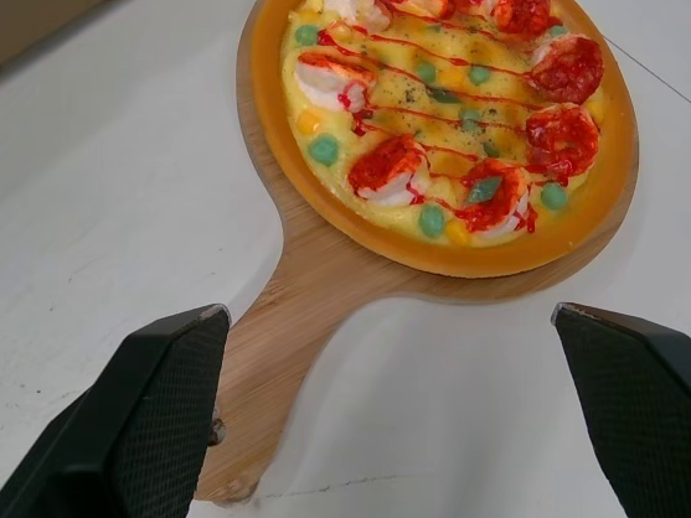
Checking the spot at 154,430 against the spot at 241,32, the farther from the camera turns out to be the spot at 241,32.
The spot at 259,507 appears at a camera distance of 17.7 cm.
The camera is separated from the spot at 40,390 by 18.0 cm.
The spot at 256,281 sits 20.6 cm from the camera.
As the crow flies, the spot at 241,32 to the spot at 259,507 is 21.6 cm.
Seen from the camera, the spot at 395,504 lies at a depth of 18.7 cm.
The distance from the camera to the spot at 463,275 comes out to 19.7 cm.
